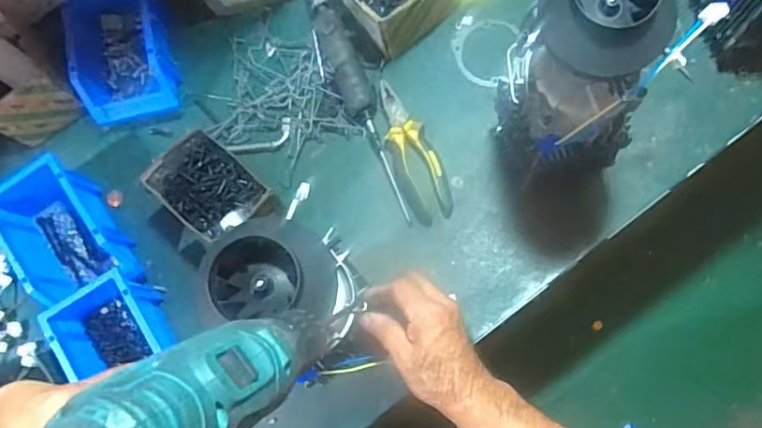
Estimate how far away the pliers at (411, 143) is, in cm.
74.8
